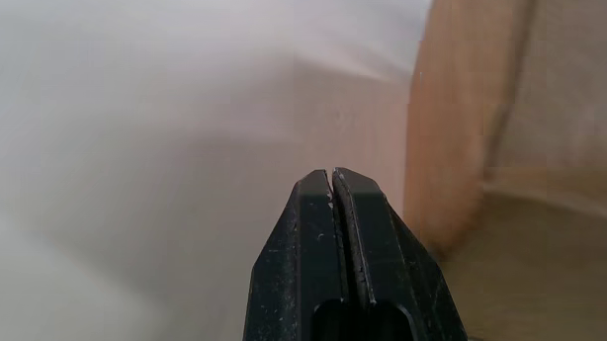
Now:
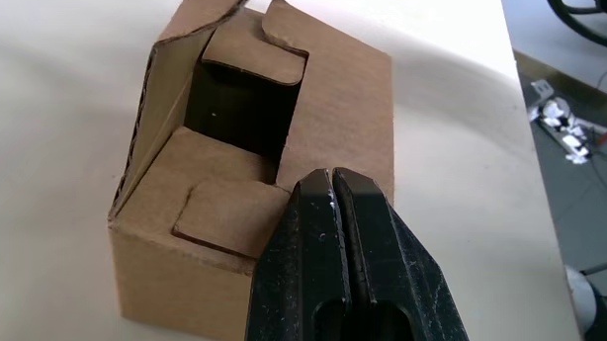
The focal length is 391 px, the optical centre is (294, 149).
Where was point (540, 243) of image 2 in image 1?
out of view
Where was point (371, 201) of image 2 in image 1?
on the gripper
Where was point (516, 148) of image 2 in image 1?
out of view
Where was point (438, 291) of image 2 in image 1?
on the gripper
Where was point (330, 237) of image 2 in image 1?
on the gripper
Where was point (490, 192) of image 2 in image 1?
out of view
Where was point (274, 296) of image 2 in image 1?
on the gripper
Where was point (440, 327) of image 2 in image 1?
on the gripper
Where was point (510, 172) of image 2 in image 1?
out of view
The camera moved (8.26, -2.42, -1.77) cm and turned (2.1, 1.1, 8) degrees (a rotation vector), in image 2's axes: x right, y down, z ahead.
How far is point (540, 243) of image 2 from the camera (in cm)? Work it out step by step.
Same point in image 1: out of view, so can't triangulate
Depth ~ 18.9 cm
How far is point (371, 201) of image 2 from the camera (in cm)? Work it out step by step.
Same point in image 1: it moves with the camera, so can't triangulate
Depth ~ 7.3 cm
